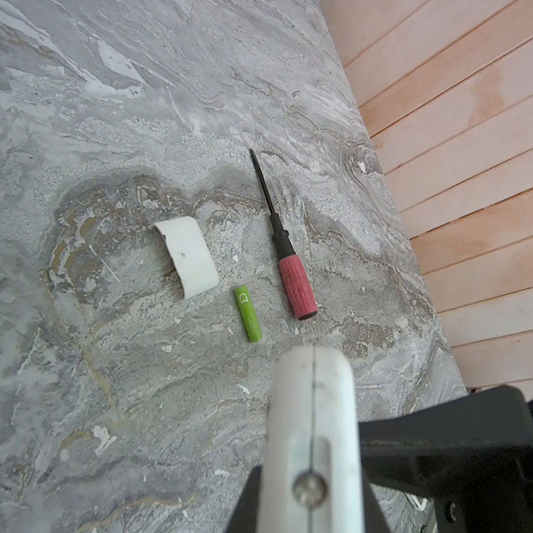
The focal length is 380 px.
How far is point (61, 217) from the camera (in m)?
0.222
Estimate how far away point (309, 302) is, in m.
0.343
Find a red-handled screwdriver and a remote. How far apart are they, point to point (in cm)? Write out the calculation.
Red-handled screwdriver: at (289, 265), depth ≈ 34.6 cm
Remote: at (313, 388), depth ≈ 8.2 cm
Gap in the image plane ≈ 3.1 cm
Depth gap = 34.6 - 8.2 = 26.4 cm
Total distance = √(gap in the image plane² + depth gap²) = √(3.1² + 26.4²) = 26.6 cm
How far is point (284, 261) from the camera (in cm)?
34.8
